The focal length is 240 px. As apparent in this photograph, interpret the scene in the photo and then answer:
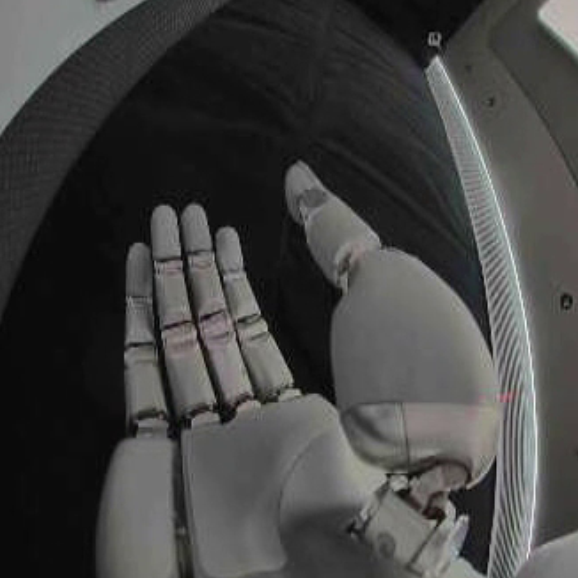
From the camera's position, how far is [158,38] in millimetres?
266

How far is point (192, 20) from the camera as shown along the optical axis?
33.4 centimetres

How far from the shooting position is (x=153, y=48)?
26.9cm

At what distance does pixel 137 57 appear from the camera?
0.241 meters

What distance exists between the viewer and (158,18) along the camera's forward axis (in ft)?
0.770
